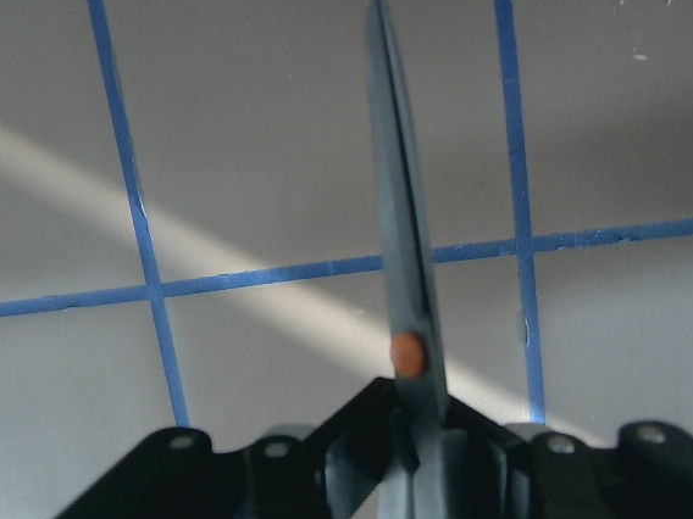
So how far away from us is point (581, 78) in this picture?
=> About 30.9 cm from the camera.
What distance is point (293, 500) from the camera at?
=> I'd estimate 9.0 cm.
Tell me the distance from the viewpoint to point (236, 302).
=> 35.1 cm, roughly.
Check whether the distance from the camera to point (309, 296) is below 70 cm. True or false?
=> true
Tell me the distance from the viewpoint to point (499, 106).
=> About 31.6 cm.
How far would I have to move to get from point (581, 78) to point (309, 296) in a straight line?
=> Around 19.8 cm.
